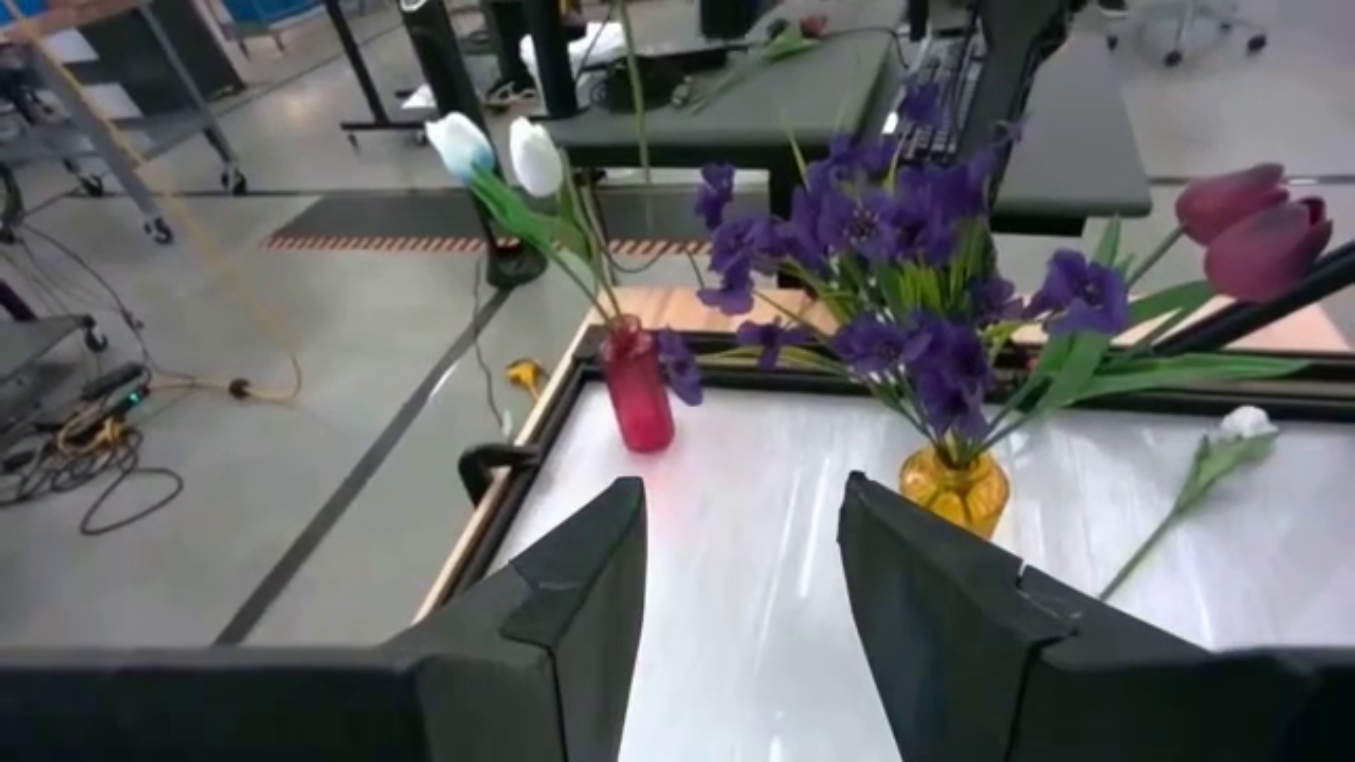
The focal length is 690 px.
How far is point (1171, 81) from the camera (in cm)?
302.2
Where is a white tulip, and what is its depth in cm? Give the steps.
Position in the image: (534, 151)
Endpoints: (521, 116), (547, 195)
Apparent size = sqrt((547 - 521)**2 + (195 - 116)**2) = 83 px
Real size ~ 5.0 cm
Depth = focal length * real size / apparent size = 690 * 5.0 / 83 = 41.6 cm
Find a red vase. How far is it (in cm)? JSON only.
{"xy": [627, 352], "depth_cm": 59.3}
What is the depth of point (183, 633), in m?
1.627
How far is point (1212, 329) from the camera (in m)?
0.535
